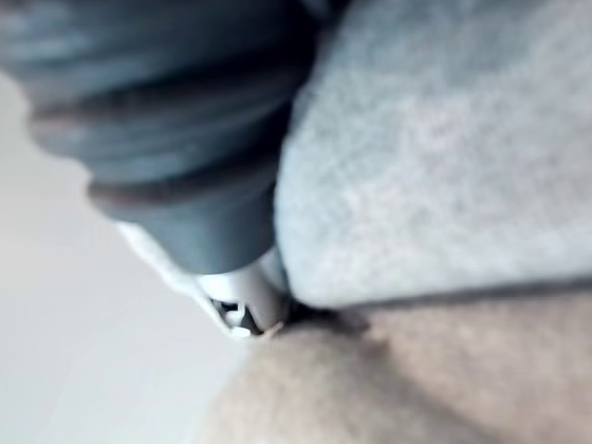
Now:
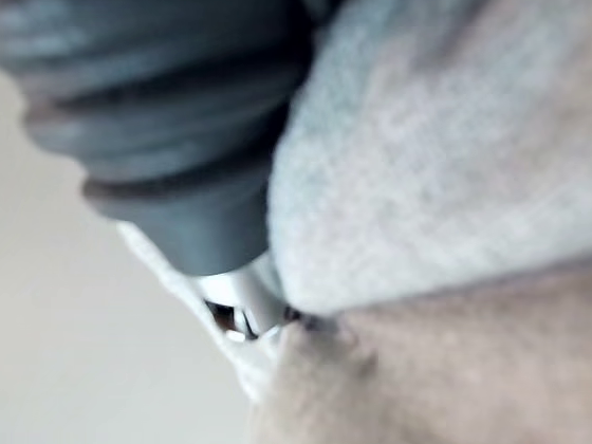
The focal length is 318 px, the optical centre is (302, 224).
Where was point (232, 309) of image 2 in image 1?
on the gripper
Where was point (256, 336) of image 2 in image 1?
on the gripper
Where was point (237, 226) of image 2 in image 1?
on the gripper
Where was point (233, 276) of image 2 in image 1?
moved
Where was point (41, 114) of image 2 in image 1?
on the gripper
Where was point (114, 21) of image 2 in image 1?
on the gripper
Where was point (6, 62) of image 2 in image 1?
on the gripper
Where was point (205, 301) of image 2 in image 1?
on the gripper
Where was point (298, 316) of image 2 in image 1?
on the gripper
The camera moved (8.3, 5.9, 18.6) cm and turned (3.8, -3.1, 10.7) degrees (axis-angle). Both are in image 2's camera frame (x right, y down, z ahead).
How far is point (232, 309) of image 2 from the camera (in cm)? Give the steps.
Match in image 1: it moves with the camera, so can't triangulate
Estimated depth ≈ 7.9 cm
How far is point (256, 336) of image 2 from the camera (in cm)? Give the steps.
Match in image 1: it moves with the camera, so can't triangulate
Estimated depth ≈ 8.3 cm
